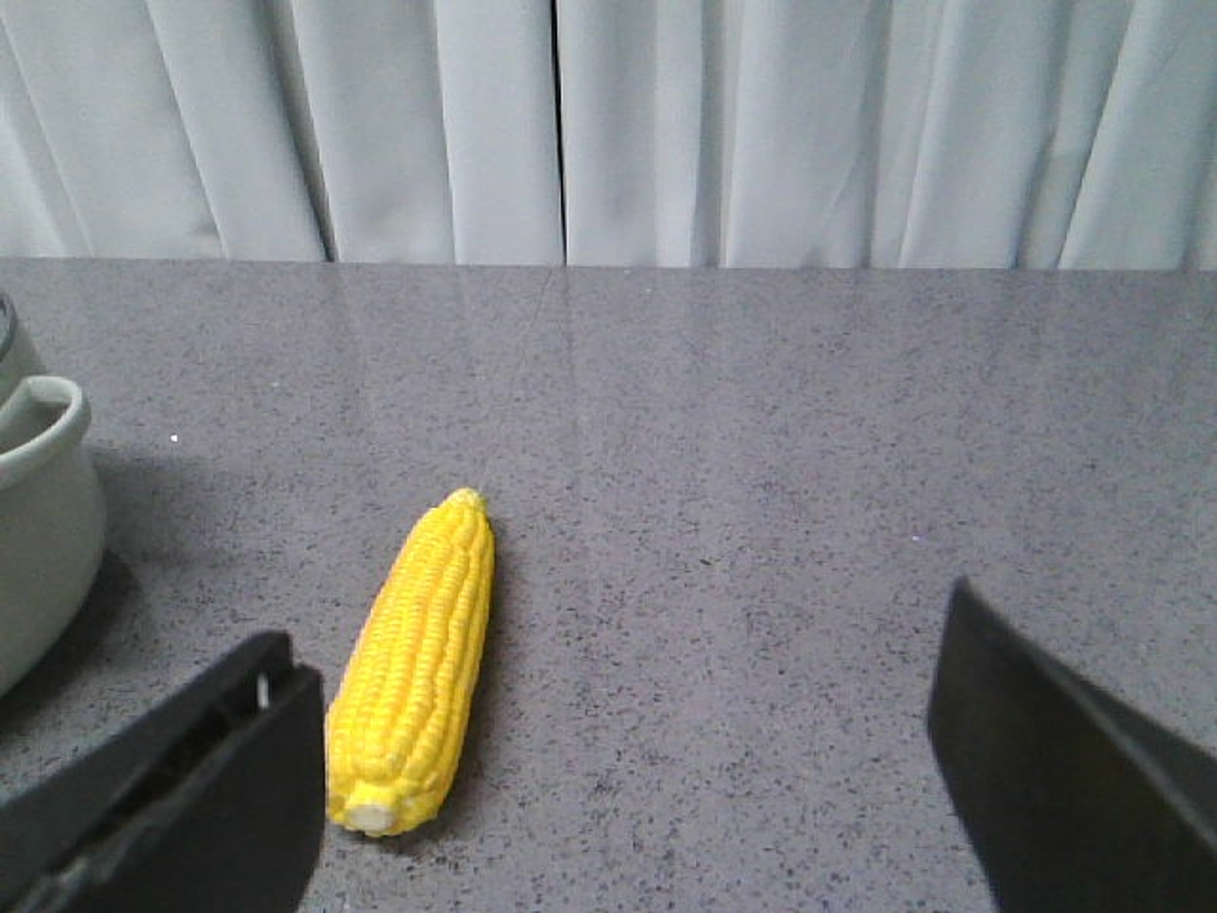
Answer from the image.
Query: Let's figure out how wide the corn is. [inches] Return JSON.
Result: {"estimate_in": 1.8}
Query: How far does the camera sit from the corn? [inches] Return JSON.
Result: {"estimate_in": 12.9}
